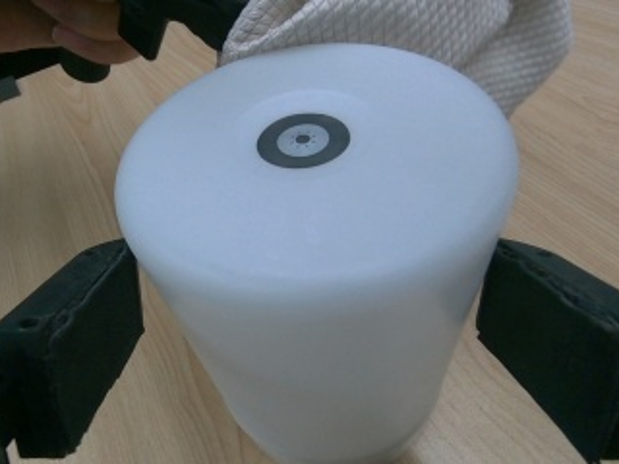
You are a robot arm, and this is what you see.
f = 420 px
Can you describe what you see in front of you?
A smooth white, rounded object that narrows toward the bottom stands on a light wood-grain surface, with a dark pad on either side of it. It has a small grey disc on its top. Behind it are a pale textured cloth, a black device and part of a person's hand.
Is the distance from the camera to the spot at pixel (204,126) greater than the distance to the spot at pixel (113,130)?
no
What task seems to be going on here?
It looks like the white object is being held or steadied while a cloth is used to wipe it.
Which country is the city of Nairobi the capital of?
Nairobi is the capital of Kenya.
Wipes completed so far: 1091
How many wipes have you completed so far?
I have completed 1091 wipes so far.
